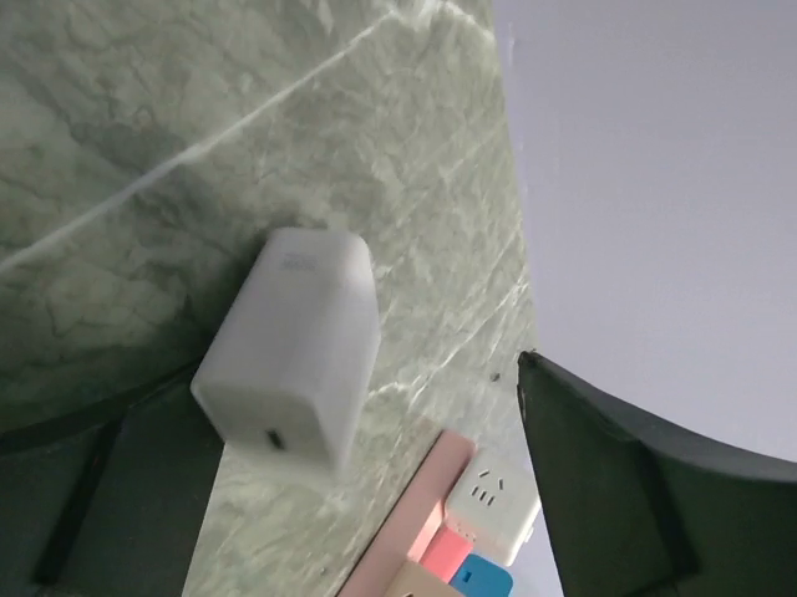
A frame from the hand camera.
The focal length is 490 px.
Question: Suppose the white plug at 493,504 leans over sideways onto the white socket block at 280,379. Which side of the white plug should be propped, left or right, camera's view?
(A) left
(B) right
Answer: A

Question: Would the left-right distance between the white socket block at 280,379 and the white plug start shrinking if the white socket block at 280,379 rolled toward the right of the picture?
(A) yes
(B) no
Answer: A

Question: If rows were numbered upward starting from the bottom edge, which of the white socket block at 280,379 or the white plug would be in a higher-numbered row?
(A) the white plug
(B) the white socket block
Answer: B

